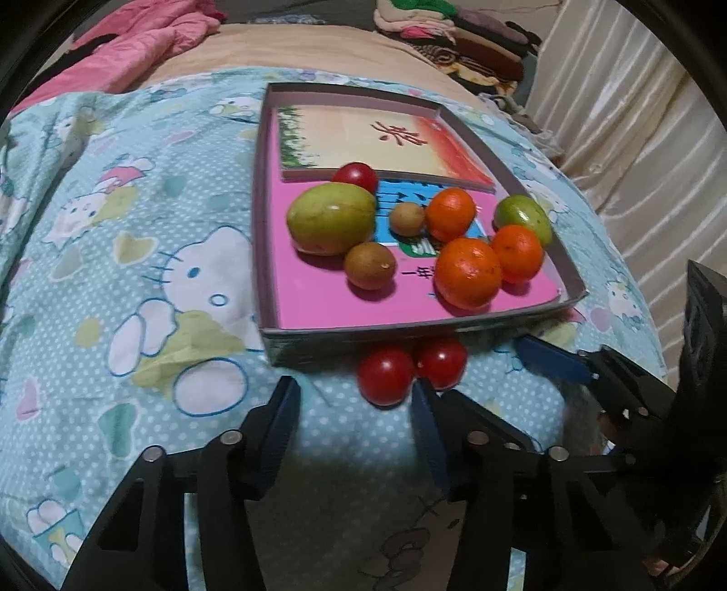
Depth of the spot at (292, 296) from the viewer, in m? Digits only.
0.140
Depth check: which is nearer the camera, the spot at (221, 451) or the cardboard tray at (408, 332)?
spot at (221, 451)
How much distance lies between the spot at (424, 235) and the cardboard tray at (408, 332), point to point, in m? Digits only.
0.090
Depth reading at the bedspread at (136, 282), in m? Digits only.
0.116
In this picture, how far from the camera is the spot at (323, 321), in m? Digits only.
0.138
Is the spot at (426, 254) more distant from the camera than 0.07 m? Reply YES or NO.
YES
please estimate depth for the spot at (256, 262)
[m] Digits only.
0.113
